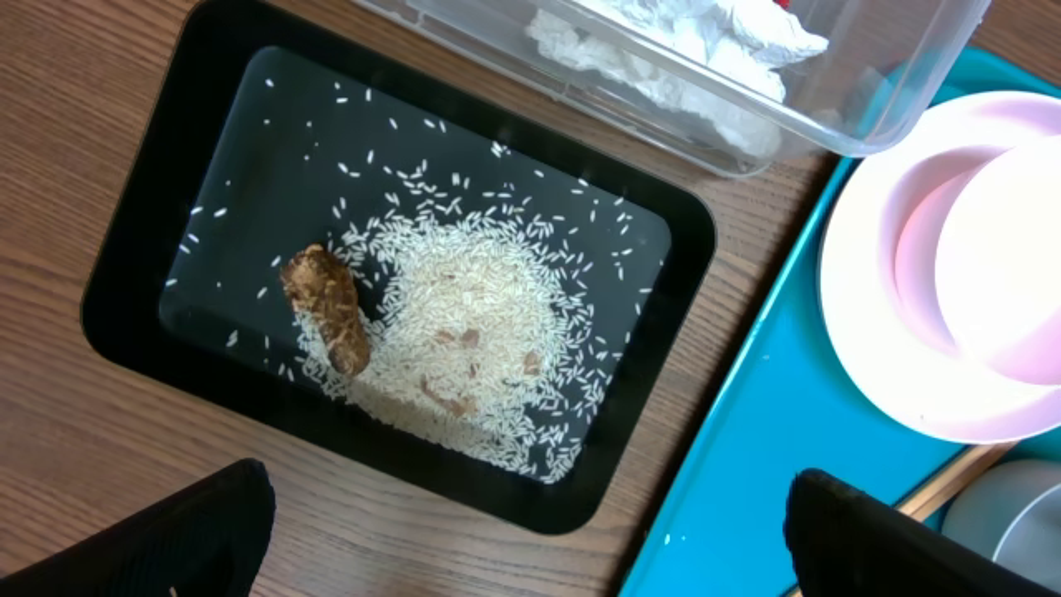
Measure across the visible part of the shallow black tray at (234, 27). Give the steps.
True size: about 27.3 cm
Edge pixels: (137, 161), (657, 374)
Apparent size = sqrt((657 - 137)^2 + (374 - 161)^2) = 562 px
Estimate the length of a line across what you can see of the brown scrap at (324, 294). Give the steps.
True size: about 6.5 cm
Edge pixels: (296, 254), (369, 359)
Apparent size = sqrt((369 - 296)^2 + (359 - 254)^2) = 128 px
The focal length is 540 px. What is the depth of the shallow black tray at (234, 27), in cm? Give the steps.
Depth = focal length * true size / apparent size = 540 * 27.3 / 562 = 26.2 cm
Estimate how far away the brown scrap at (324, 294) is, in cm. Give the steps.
Depth = focal length * true size / apparent size = 540 * 6.5 / 128 = 27.4 cm
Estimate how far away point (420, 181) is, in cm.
28.8
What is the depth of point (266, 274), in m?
0.291
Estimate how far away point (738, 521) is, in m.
0.314
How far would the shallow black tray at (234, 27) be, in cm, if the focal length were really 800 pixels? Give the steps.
Depth = focal length * true size / apparent size = 800 * 27.3 / 562 = 38.9 cm
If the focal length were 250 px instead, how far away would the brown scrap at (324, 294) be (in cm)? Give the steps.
Depth = focal length * true size / apparent size = 250 * 6.5 / 128 = 12.7 cm
